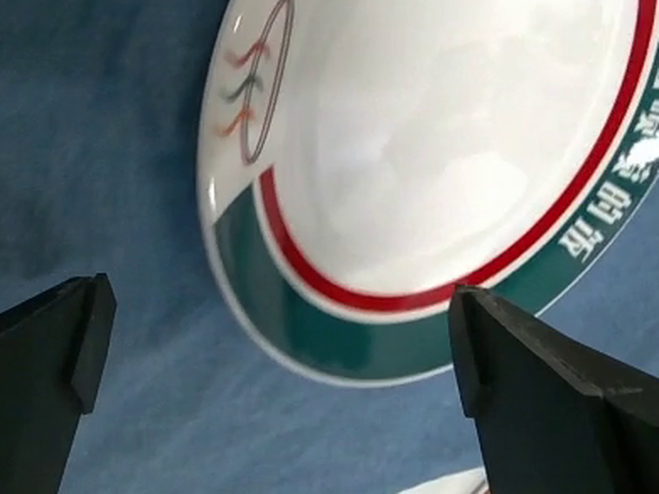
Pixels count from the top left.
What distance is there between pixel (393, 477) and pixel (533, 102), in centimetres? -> 17.5 centimetres.
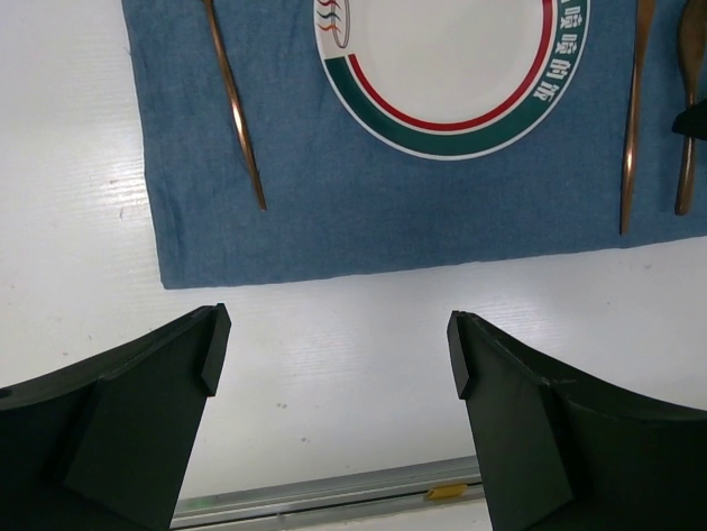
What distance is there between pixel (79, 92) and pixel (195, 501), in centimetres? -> 36.9 centimetres.
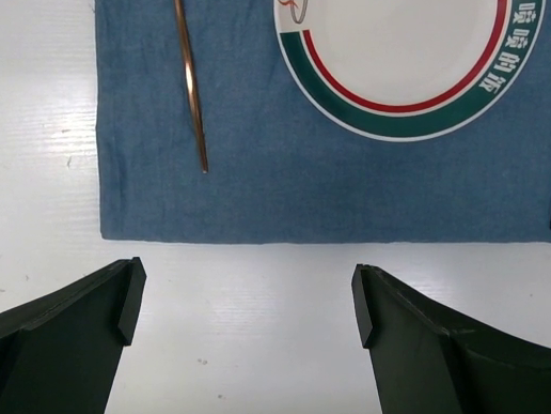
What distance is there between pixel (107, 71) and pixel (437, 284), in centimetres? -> 33.4 centimetres.
